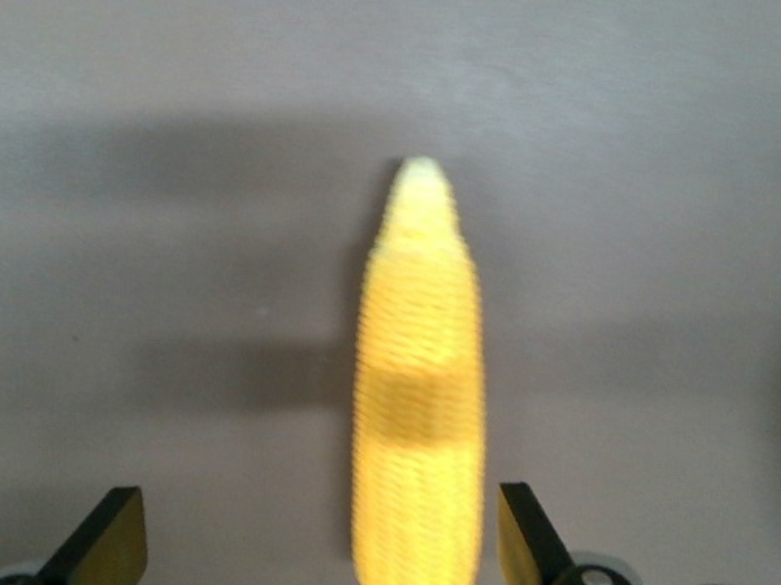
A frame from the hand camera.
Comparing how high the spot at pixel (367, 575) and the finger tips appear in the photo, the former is lower.
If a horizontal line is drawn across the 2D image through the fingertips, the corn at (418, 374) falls above it.
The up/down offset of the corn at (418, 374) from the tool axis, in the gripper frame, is 2.2cm up.
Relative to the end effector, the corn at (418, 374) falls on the right.
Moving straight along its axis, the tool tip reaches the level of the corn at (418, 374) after 4.1cm.
